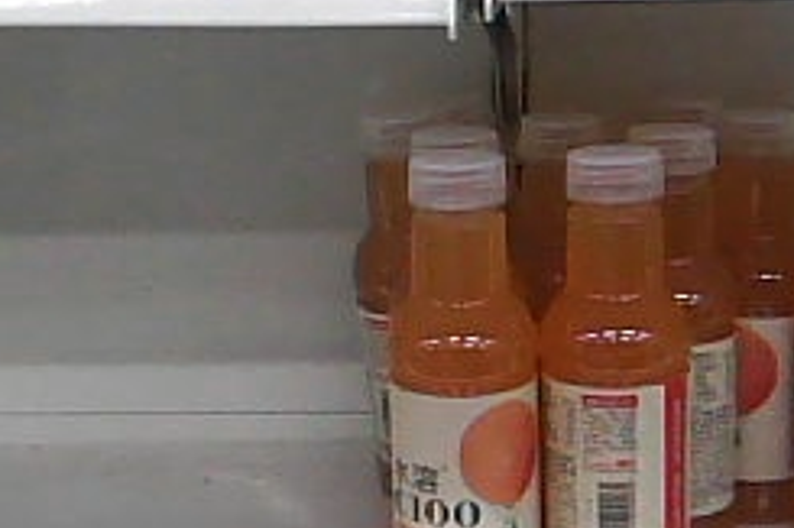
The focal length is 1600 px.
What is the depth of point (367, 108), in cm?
85.3
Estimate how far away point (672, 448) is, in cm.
66.0
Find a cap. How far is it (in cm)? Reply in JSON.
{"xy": [604, 176], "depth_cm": 64.2}
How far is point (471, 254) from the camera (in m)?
0.640
